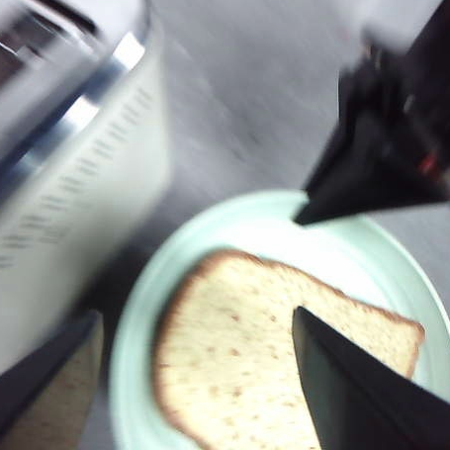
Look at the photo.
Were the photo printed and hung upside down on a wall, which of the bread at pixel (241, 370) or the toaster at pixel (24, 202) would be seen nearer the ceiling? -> the bread
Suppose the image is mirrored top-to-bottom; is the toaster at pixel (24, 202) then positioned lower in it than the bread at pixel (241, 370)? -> yes
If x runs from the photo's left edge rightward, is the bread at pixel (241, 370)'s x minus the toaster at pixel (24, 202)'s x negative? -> no
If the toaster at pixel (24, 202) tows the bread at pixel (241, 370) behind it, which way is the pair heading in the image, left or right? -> left
